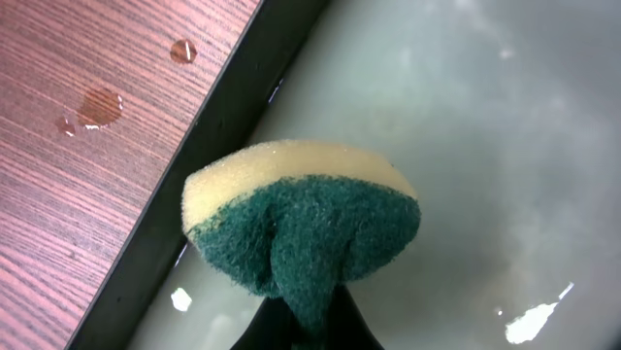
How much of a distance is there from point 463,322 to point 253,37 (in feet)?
0.438

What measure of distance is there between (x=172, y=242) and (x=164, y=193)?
0.032 metres

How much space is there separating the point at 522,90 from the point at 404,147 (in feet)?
0.164

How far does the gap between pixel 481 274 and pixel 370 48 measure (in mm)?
101

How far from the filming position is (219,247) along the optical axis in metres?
0.072

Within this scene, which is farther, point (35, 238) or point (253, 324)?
point (35, 238)

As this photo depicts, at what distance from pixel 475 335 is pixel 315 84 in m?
0.122

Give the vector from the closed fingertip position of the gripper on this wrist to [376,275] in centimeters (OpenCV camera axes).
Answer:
(2.8, 0.7, 3.3)

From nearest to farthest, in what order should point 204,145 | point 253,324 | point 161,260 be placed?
1. point 253,324
2. point 204,145
3. point 161,260

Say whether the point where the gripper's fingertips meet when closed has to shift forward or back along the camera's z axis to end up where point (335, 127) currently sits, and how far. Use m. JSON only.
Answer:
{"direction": "forward", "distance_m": 0.028}

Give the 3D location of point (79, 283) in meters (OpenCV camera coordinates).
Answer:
(-0.101, 0.047, 0.136)

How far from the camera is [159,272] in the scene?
4.77 inches

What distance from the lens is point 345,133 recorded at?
12.4cm

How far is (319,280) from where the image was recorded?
0.074 m

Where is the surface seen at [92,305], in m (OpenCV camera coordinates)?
(-0.063, 0.038, 0.090)

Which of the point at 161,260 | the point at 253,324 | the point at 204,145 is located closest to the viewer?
the point at 253,324

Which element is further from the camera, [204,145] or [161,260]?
[161,260]

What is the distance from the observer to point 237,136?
0.115m

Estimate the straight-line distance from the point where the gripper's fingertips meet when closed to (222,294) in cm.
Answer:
5.3

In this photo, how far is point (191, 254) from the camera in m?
0.129

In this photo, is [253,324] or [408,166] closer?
[253,324]

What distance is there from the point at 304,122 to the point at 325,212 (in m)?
0.060

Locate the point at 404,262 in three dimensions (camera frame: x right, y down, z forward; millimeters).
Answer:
(38, 35, 128)

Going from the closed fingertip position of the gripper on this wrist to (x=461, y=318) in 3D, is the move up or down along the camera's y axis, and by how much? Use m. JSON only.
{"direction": "down", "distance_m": 0.025}

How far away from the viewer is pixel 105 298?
94 mm

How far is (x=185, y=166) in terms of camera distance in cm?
9.3

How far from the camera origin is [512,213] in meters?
0.124
